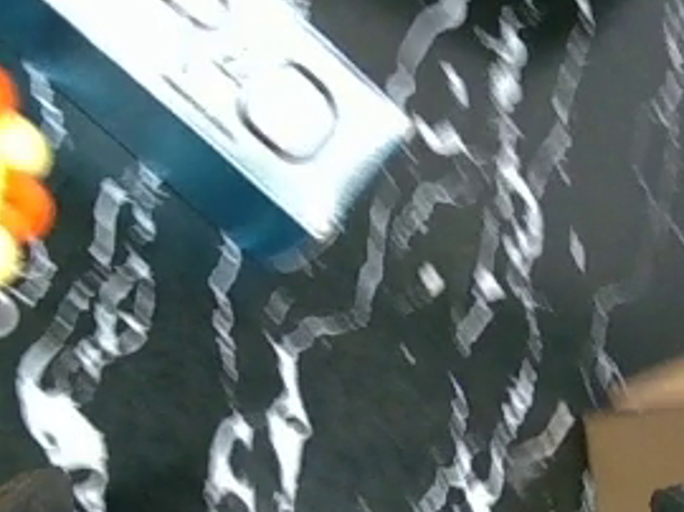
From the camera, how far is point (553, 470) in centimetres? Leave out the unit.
31.4
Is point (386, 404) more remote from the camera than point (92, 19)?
yes
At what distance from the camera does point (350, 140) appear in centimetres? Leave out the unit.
26.7
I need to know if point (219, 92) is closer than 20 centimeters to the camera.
no
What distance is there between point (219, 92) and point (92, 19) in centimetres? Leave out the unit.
3.4
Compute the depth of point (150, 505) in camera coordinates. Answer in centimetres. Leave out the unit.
26.0
